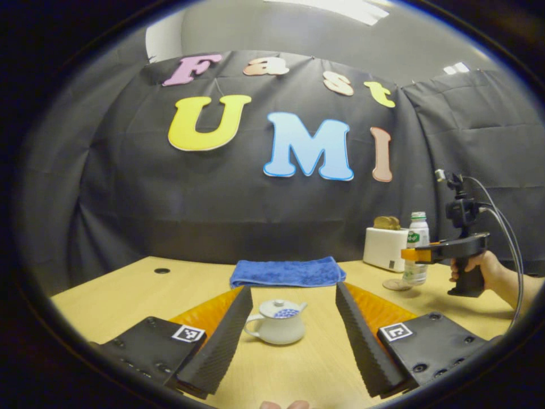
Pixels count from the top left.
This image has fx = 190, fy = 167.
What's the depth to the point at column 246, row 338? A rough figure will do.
Approximately 23 cm.
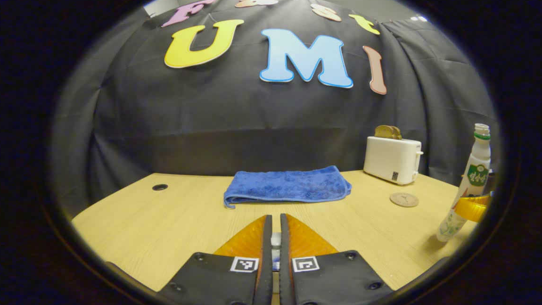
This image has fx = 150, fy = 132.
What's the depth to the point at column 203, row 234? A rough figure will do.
Approximately 23 cm.
